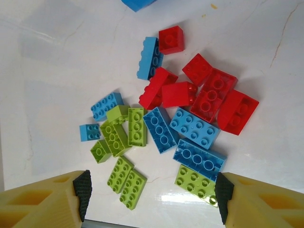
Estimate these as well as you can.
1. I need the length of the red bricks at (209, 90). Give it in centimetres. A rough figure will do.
6 cm
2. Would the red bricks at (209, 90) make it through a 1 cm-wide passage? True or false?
false
